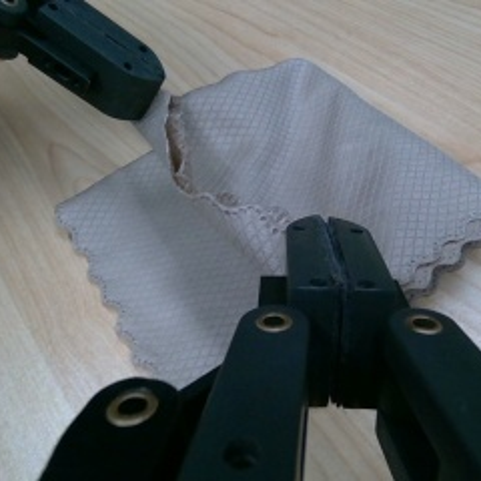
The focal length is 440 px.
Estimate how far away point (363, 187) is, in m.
0.16
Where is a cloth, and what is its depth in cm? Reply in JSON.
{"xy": [277, 151], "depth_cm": 17.8}
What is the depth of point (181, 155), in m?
0.16
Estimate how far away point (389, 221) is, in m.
0.15
